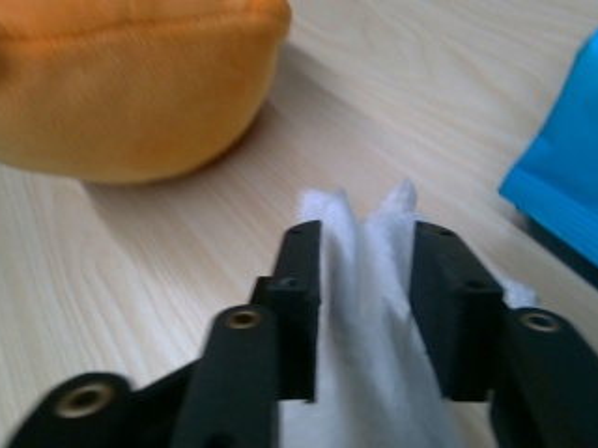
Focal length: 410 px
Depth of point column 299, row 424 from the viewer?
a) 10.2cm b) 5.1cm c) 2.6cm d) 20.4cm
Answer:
a
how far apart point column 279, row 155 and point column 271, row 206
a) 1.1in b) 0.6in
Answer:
a
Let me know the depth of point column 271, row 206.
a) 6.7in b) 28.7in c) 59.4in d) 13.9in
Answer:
a
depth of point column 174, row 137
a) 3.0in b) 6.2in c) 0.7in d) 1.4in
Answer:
b
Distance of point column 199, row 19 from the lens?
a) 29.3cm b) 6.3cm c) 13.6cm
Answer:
c
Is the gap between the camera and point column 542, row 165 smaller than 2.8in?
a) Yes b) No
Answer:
b
